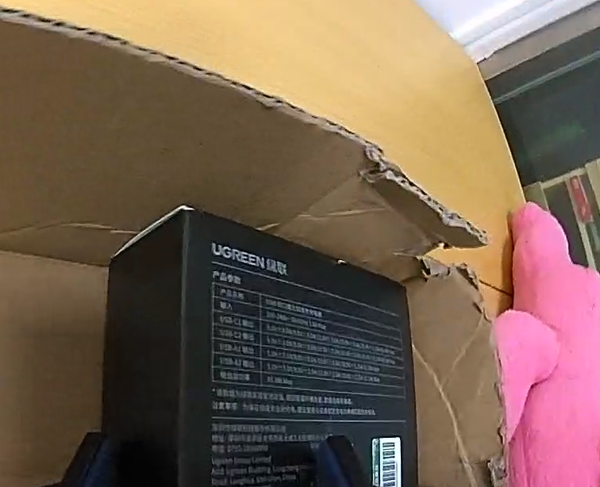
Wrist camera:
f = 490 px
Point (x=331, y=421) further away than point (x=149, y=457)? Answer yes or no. yes
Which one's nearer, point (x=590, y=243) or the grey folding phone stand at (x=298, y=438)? not in view
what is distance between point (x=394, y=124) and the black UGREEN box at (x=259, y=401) 296 millimeters
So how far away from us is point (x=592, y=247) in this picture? 600 millimeters
